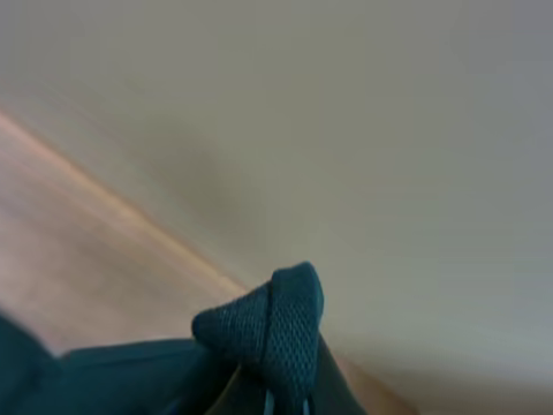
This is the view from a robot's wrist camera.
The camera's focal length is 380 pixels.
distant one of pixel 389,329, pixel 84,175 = pixel 389,329
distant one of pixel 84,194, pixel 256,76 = pixel 84,194
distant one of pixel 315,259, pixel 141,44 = pixel 315,259
